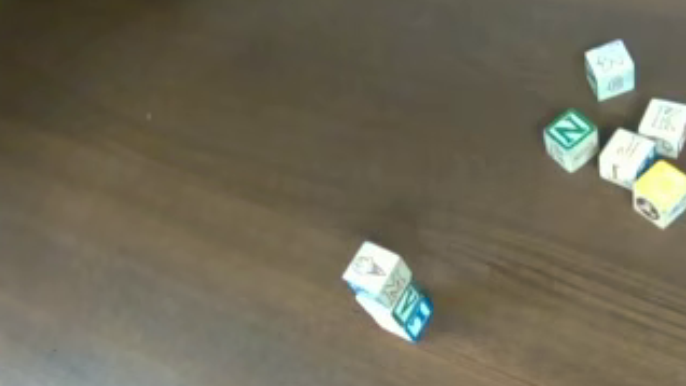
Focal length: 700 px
Q1. What's the z-distance of the spot at (626, 326) from the camera? Answer in a sentence.
A1. I'd estimate 0.465 meters.

Q2. Which one is closer up, the spot at (633, 221) or the spot at (18, 376)? Tell me briefly.
A2. Should be the spot at (633, 221).

Q3. From this vantage point, how far off is the spot at (497, 290)? Answer in a sentence.
A3. The camera is 0.514 meters from the spot at (497, 290).

Q4. Straight-line distance, the spot at (52, 152) to the spot at (18, 376)? Tell me briefly.
A4. Around 0.250 meters, point to point.

